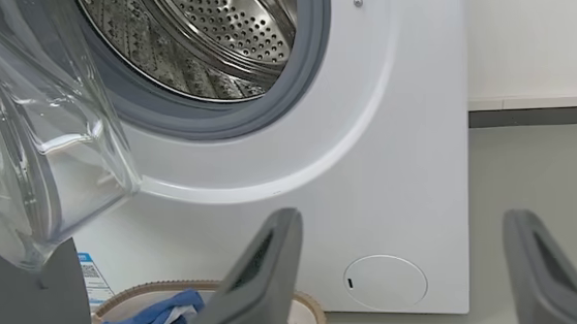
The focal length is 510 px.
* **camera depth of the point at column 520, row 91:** 106.1 cm
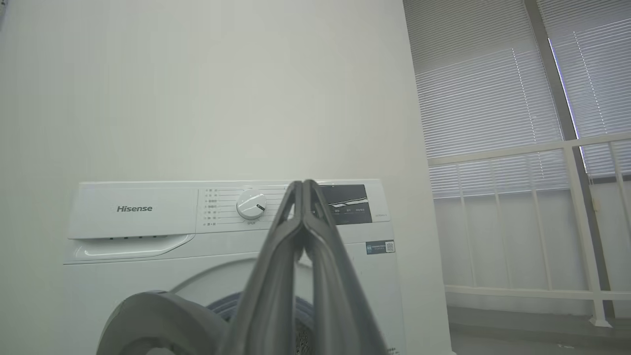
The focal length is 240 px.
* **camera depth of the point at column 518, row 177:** 154.7 cm
